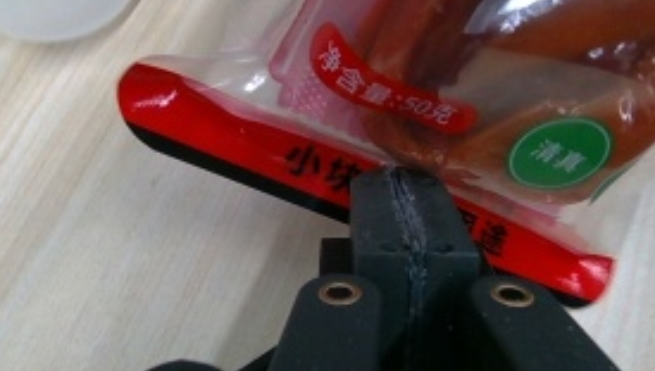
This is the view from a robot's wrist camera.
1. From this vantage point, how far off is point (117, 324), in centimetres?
It's about 11.9 cm away.
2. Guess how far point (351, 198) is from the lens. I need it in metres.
Roughly 0.088 m from the viewpoint.
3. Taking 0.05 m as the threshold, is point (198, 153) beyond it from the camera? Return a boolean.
true
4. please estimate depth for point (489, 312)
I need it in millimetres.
The depth is 65 mm.
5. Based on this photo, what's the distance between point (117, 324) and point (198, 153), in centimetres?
Roughly 5.4 cm in a straight line.
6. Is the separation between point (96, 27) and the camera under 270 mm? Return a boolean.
true
